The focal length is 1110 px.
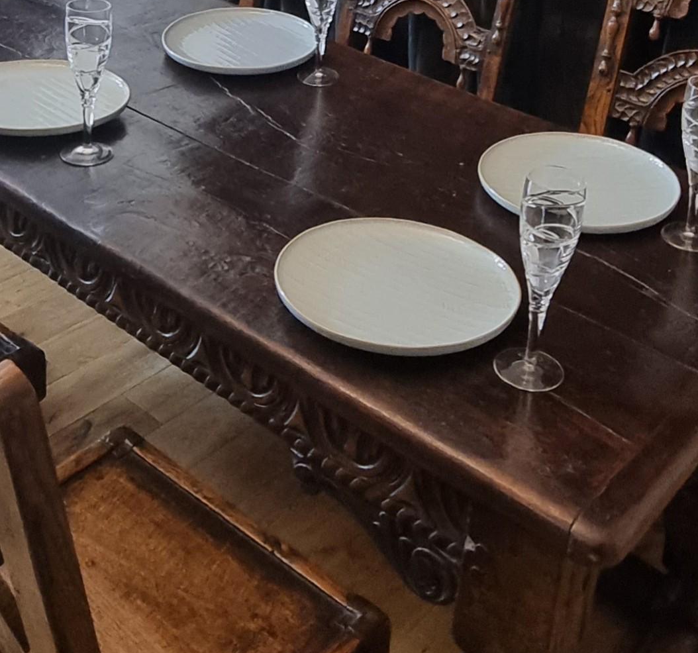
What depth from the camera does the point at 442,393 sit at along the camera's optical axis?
104 centimetres

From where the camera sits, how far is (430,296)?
1.16 metres

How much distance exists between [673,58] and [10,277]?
144cm

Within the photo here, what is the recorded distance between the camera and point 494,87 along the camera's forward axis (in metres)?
1.93

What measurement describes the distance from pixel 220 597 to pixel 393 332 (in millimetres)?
320

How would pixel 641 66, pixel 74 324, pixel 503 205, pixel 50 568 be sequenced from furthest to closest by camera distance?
pixel 74 324 > pixel 641 66 > pixel 503 205 > pixel 50 568

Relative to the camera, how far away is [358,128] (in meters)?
1.55

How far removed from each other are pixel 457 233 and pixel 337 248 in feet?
0.49

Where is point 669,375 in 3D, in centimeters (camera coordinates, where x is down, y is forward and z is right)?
(5, 111, 30)

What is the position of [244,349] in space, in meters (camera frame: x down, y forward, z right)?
(0.02, 1.10, -0.10)

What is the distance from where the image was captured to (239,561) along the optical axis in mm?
1157

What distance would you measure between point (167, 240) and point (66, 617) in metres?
0.64

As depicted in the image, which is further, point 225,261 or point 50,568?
point 225,261

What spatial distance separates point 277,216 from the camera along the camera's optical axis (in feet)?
4.30

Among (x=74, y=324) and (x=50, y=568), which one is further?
(x=74, y=324)

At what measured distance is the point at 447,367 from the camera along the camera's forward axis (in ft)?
3.54

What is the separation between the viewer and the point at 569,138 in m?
1.53

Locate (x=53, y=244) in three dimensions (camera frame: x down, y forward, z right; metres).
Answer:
(-0.10, 1.36, -0.36)

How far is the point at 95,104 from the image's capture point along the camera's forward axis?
1.49 m

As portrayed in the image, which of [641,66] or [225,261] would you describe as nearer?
[225,261]

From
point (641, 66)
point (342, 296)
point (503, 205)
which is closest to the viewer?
point (342, 296)

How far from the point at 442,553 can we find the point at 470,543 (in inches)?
2.0

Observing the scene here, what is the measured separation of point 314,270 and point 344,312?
0.27 feet
